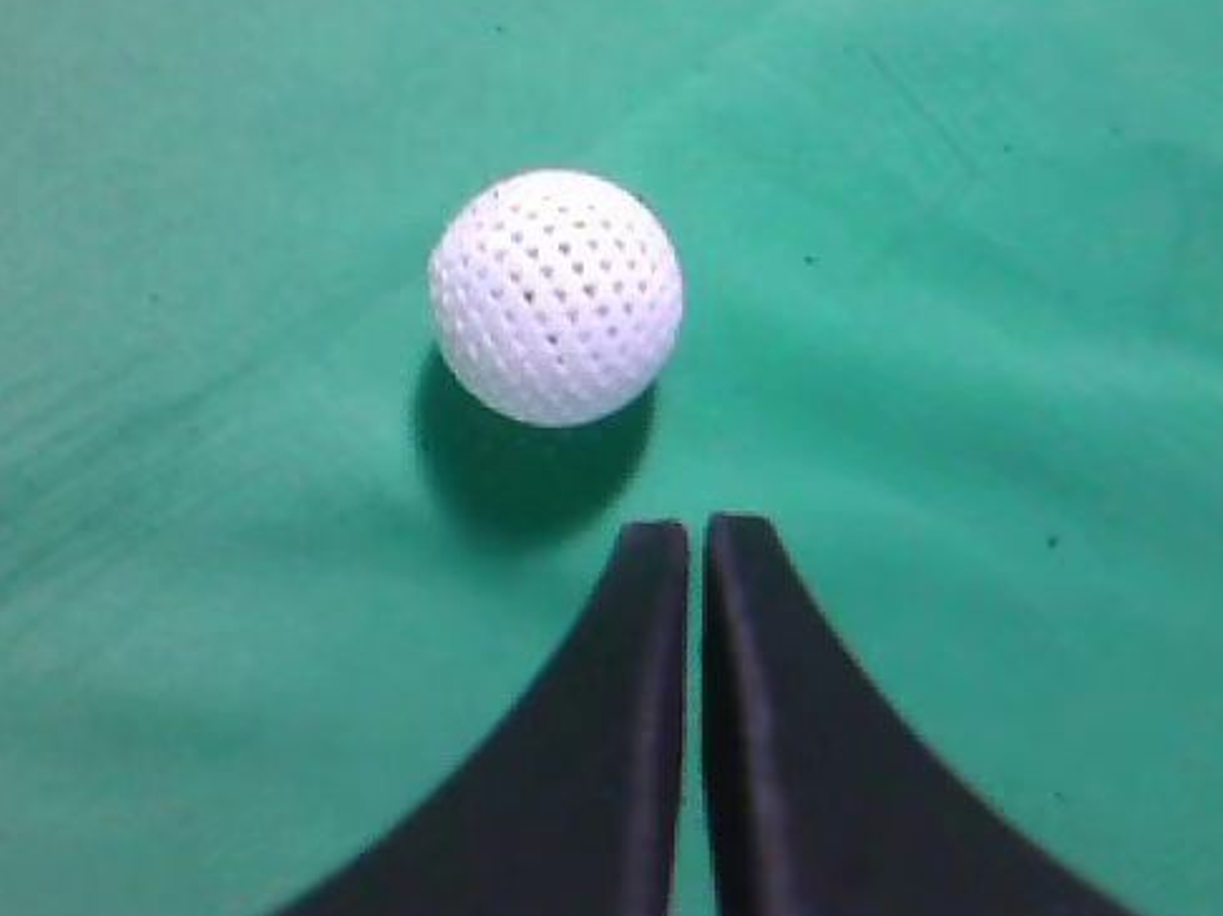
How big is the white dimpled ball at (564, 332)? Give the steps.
Physical size ≈ 3.8 cm
Edge pixels: (536, 171), (580, 423)
Size in the image = √((580 - 536)² + (423 - 171)²) = 256 px
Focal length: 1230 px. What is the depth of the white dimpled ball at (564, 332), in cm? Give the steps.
Depth = focal length × physical size / size in the image = 1230 × 3.8 / 256 = 18.3 cm
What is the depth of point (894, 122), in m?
0.220
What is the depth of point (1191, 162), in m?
0.220
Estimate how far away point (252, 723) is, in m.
0.206
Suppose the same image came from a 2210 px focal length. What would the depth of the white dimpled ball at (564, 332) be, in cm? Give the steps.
Depth = focal length × physical size / size in the image = 2210 × 3.8 / 256 = 32.8 cm
